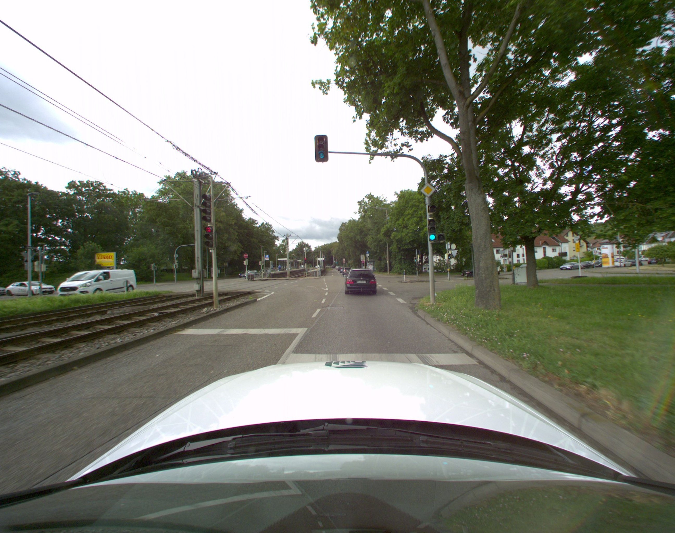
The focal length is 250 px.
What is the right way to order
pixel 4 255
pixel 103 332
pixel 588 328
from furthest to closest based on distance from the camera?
pixel 4 255 > pixel 103 332 > pixel 588 328

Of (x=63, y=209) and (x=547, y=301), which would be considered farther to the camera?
(x=63, y=209)

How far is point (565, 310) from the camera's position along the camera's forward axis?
6571 millimetres

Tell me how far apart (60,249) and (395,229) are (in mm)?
51674

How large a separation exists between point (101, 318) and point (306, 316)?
23.4 ft

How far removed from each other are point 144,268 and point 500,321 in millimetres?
47860

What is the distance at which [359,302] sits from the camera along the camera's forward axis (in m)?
11.1

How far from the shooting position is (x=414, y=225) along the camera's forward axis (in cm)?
3462

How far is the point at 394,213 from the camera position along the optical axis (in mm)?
41198

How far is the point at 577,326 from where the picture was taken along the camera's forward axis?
4.84 metres

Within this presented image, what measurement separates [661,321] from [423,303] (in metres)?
5.61

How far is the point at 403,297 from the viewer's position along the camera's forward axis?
503 inches

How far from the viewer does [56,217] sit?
38.8m

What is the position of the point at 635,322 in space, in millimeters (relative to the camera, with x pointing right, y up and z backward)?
(5929, -1139, -5115)

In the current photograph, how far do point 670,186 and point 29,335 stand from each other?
1904 cm

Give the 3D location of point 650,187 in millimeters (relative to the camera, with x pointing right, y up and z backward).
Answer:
(10130, 2511, -8304)

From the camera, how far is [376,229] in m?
43.1

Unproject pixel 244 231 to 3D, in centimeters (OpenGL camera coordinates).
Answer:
(-2586, 863, -6650)

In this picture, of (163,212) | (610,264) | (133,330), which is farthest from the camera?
(163,212)

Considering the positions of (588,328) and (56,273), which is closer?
(588,328)

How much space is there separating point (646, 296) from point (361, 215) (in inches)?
2182

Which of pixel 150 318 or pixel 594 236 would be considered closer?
pixel 150 318

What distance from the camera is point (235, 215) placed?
6590 cm
